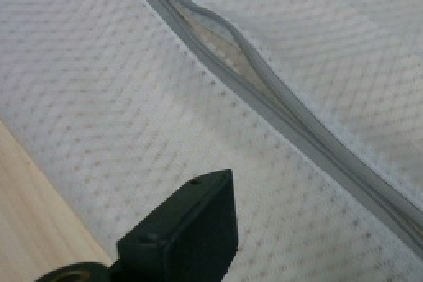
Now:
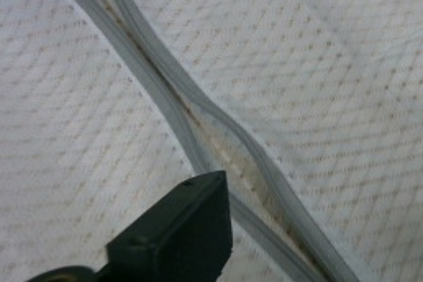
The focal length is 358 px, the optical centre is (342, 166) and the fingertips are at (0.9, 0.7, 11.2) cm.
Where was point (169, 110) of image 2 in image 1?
[169, 17]
